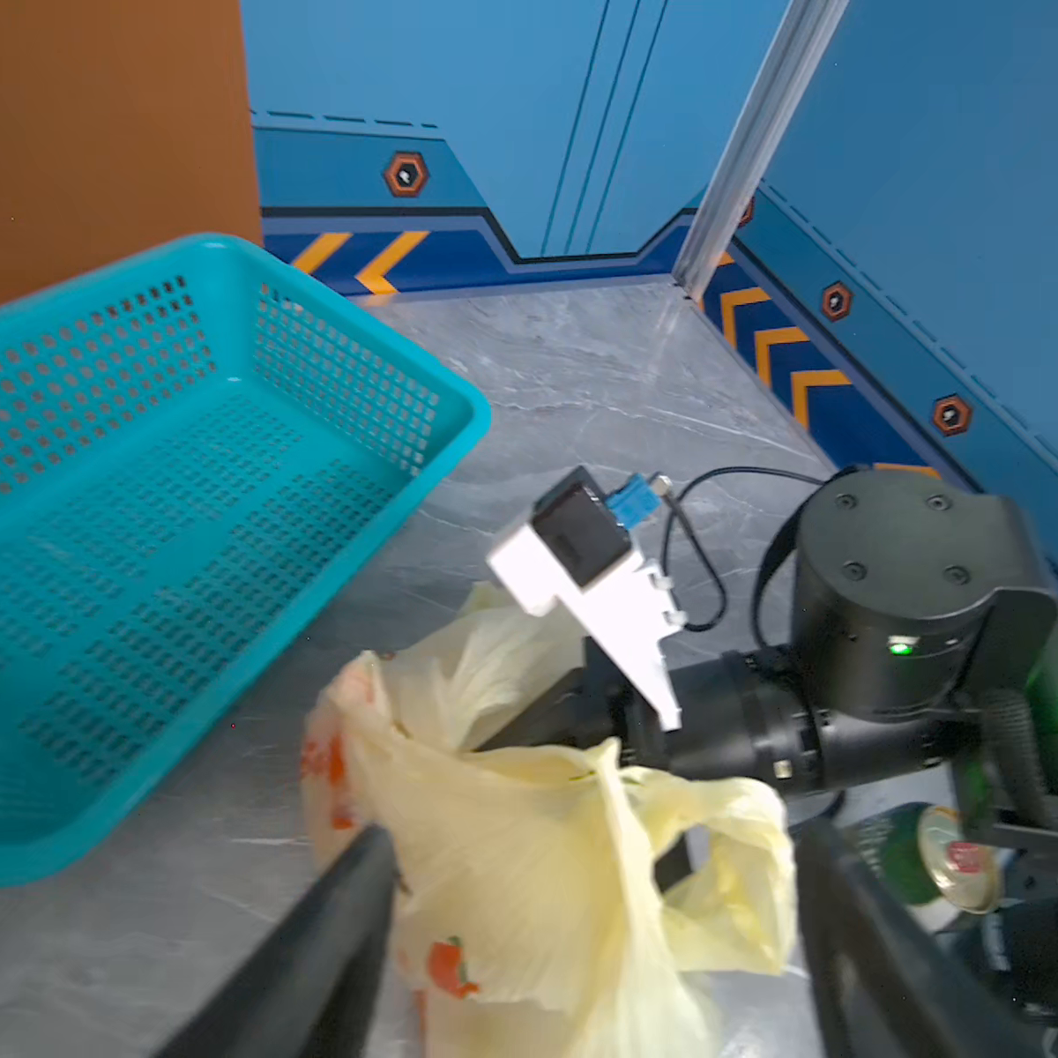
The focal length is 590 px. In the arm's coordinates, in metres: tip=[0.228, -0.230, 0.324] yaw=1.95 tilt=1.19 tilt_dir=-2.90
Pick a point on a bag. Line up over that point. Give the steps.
Bag: at (544, 945)
Where the gripper would land: (455, 959)
Offset right in the image: about 0.025 m
Offset up in the image: about 0.002 m
Image right, in the arm's axes = (cos(yaw), sin(yaw)) = (cos(1.95), sin(1.95)) = (-0.370, 0.929)
Image up, in the arm's axes = (-sin(yaw), cos(yaw)) = (-0.929, -0.370)
Move = offset right * image right + offset up * image up = 0.025 * (-0.370, 0.929) + 0.002 * (-0.929, -0.370) = (-0.011, 0.022) m
Goal = tip + move = (0.228, -0.230) + (-0.011, 0.022) = (0.217, -0.208) m
Length of the move = sqrt((-0.011)^2 + 0.022^2) = 0.025 m
Lined up to begin with (within 0.02 m)? 0.025 >= 0.02, so no
